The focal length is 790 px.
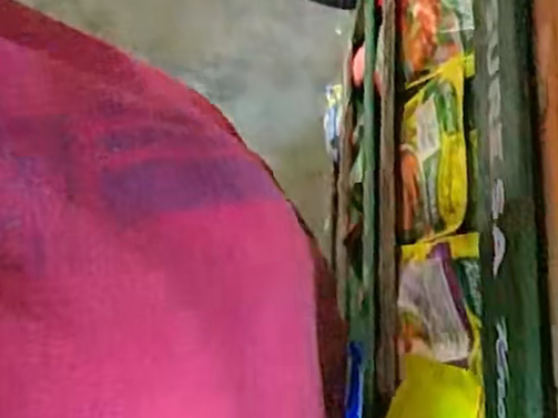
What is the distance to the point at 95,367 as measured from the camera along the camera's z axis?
246 millimetres

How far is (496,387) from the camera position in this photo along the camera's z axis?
0.285 meters

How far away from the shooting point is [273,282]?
11.94 inches

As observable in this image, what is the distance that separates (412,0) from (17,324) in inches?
16.89

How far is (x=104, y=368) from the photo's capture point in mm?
247

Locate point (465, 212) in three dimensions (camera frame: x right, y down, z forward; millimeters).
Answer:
(110, 2, 464)

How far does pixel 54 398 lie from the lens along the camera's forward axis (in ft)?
0.781

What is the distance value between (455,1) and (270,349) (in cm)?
32.8

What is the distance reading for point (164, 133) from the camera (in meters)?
0.273

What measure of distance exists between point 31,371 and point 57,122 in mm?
73

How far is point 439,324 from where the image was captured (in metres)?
0.489

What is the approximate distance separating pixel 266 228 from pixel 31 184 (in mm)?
101

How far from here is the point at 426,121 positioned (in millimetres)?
524

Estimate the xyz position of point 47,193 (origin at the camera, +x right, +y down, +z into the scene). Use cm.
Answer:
(-6.8, -0.5, 23.6)

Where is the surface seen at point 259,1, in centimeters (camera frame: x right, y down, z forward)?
(-3.6, -37.8, 142.4)

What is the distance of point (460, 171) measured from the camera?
1.558 ft

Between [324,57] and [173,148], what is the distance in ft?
3.862
